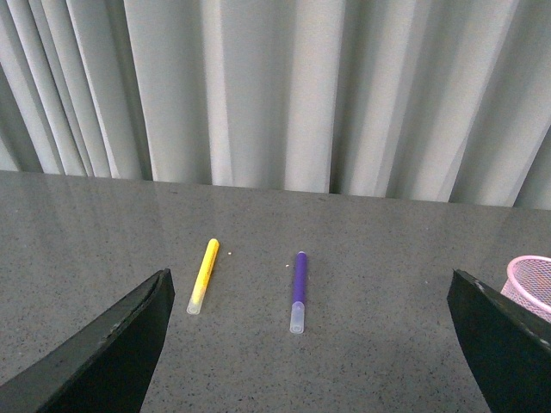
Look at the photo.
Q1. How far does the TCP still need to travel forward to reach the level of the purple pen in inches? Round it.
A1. 10 in

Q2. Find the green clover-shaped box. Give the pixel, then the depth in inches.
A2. I'd need a view that shows the green clover-shaped box, and this one doesn't.

